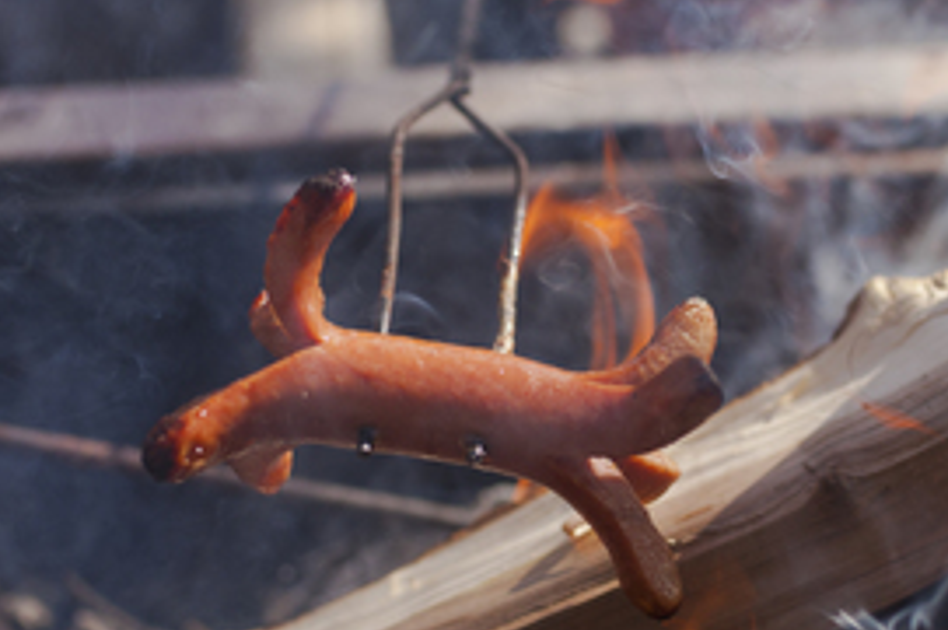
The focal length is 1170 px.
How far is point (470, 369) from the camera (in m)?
0.261
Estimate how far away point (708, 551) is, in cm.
33.4
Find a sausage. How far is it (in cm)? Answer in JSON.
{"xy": [453, 404], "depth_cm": 25.9}
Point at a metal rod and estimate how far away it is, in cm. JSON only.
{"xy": [515, 225], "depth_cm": 33.3}
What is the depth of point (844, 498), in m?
0.332
